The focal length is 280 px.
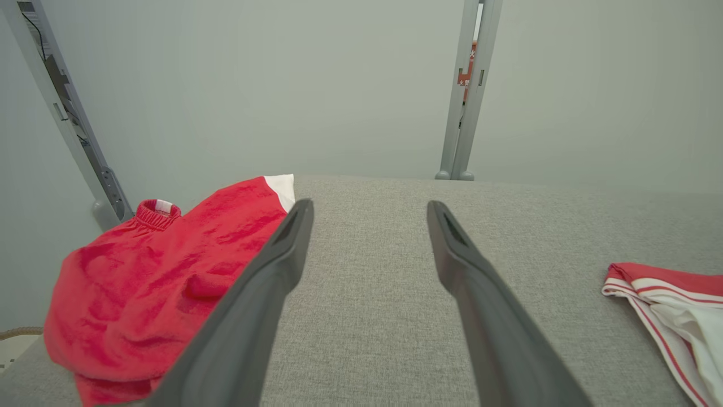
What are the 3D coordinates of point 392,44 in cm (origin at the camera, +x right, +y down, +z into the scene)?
(7.1, -33.9, 61.5)

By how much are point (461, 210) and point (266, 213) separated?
0.24 m

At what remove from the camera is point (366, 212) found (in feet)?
1.13

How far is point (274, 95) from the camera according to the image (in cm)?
68.5

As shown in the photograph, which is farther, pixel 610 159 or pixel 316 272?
pixel 610 159

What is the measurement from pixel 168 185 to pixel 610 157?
1266 mm

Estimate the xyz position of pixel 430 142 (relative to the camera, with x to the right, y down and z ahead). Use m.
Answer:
(0.181, -0.139, 0.722)

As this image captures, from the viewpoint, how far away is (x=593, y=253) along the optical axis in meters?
0.28

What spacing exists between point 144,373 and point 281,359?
3.23 inches

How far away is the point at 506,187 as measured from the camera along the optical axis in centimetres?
41.2

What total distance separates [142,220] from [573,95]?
866mm

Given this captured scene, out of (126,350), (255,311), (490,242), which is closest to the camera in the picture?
(255,311)

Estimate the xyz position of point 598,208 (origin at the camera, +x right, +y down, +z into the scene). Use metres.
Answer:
(0.319, 0.018, 0.360)

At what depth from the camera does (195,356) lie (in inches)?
2.13

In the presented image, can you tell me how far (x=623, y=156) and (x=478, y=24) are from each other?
0.53m

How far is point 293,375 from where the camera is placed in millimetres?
185

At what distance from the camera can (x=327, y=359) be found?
7.64 inches

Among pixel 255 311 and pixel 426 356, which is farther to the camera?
pixel 426 356

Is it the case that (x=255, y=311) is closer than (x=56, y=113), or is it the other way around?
(x=255, y=311)

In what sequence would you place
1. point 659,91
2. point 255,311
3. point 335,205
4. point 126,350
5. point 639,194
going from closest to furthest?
point 255,311, point 126,350, point 335,205, point 639,194, point 659,91

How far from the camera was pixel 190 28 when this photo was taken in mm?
616

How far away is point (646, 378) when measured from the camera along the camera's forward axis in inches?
6.88

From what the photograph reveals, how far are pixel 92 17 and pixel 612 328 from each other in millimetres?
1060
